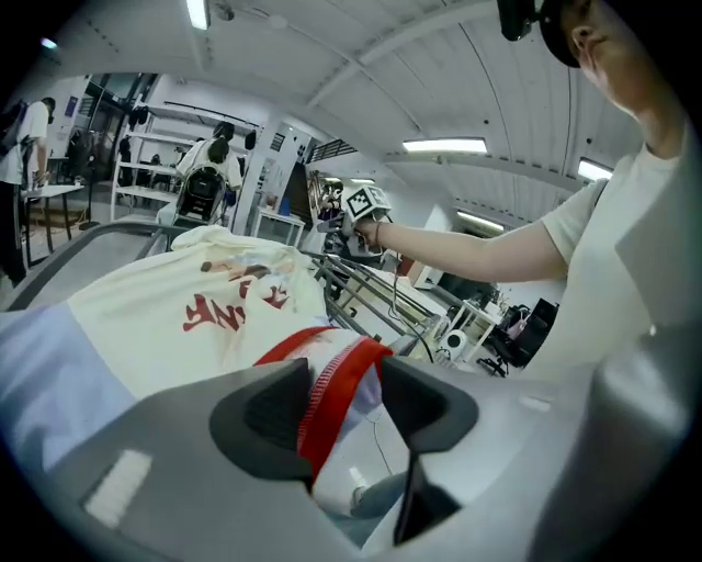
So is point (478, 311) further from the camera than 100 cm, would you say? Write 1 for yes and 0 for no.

1

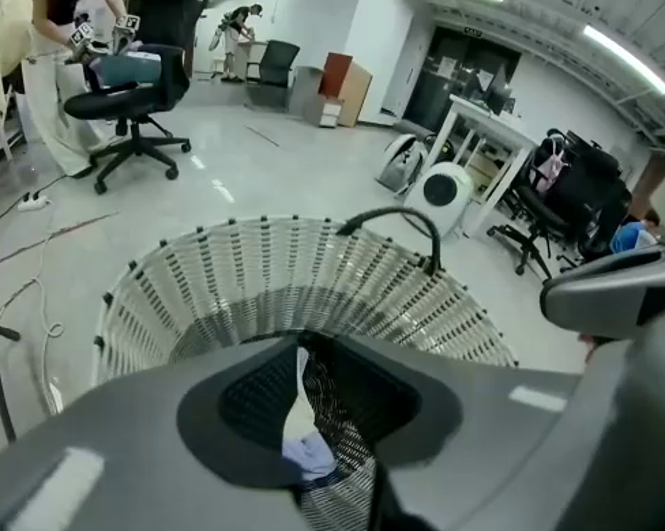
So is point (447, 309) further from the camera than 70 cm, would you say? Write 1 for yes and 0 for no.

0

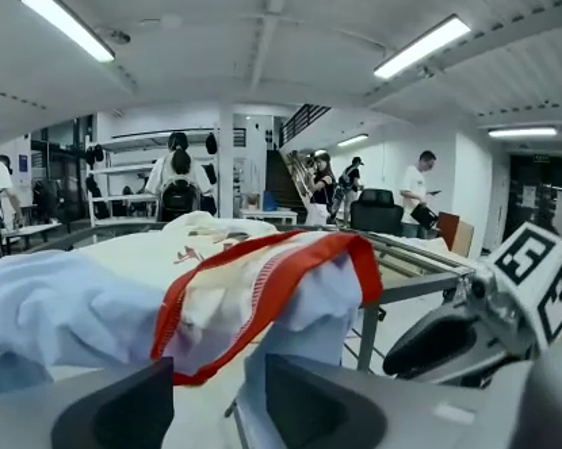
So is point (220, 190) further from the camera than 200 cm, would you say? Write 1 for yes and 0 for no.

1

